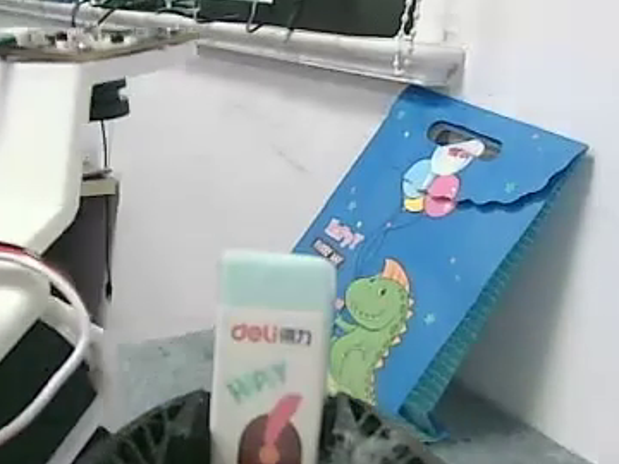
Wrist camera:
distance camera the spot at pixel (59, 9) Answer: 130.4 cm.
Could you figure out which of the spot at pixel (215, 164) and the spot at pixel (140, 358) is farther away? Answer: The spot at pixel (215, 164).
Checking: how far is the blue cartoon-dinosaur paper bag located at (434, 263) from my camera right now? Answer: 55.7 cm.
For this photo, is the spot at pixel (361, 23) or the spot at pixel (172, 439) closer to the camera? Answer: The spot at pixel (172, 439).
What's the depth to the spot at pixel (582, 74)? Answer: 53.3 cm.
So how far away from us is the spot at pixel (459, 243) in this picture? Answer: 54.9 cm.
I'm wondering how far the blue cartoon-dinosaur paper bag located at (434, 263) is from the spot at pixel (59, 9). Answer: 98.2 cm.
